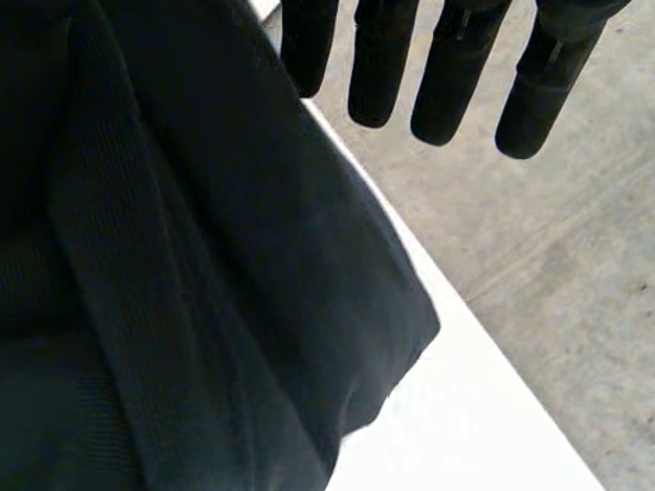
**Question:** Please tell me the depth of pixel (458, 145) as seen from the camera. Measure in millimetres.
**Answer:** Roughly 701 millimetres from the viewpoint.

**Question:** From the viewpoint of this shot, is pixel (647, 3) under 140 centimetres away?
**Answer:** yes

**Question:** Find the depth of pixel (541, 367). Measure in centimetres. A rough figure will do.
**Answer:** The depth is 59 centimetres.

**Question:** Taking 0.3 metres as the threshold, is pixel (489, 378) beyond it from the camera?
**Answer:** yes

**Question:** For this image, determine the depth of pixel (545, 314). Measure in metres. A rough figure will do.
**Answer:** I'd estimate 0.61 metres.

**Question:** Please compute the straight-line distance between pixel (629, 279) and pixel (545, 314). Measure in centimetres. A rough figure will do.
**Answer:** approx 9 centimetres

